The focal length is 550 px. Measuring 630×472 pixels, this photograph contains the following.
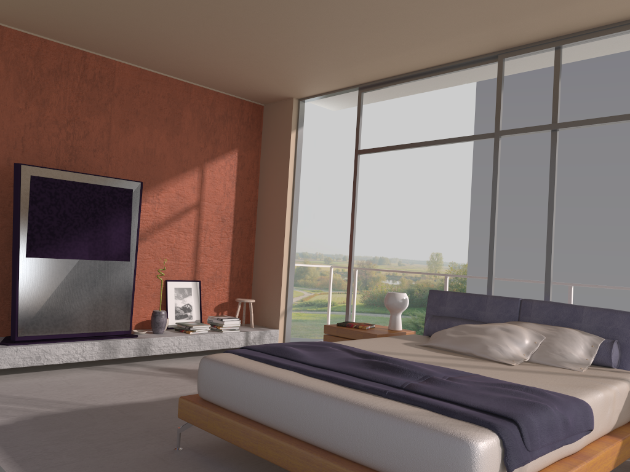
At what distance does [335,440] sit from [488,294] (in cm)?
291

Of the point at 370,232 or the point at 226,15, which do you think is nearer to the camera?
the point at 226,15

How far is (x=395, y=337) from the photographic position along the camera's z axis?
444cm

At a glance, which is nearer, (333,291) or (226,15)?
(226,15)

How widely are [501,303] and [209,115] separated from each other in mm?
4103

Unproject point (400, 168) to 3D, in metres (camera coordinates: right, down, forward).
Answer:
(3.79, -2.99, 24.24)

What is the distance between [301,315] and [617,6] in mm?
20461

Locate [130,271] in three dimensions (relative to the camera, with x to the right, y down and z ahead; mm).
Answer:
(-1852, 354, 5465)

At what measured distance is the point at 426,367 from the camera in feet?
10.2

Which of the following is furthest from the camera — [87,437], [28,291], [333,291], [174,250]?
[333,291]

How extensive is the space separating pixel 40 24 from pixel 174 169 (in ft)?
6.43

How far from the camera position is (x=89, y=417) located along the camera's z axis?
3.71 meters

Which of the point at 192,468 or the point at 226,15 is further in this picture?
the point at 226,15

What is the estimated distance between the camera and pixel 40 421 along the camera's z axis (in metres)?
3.58

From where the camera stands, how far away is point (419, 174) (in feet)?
79.8

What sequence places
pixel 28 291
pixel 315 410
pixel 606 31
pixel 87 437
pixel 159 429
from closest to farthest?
pixel 315 410, pixel 87 437, pixel 159 429, pixel 606 31, pixel 28 291

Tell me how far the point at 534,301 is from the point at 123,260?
3799 mm

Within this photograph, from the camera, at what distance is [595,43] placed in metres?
4.69

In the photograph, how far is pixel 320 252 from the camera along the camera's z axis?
2378 centimetres

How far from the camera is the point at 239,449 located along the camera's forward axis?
10.8 feet

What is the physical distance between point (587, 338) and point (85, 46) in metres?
5.21

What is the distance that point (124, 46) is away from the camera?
5410 mm

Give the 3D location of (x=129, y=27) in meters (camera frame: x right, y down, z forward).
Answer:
(-1.68, -1.89, 4.95)
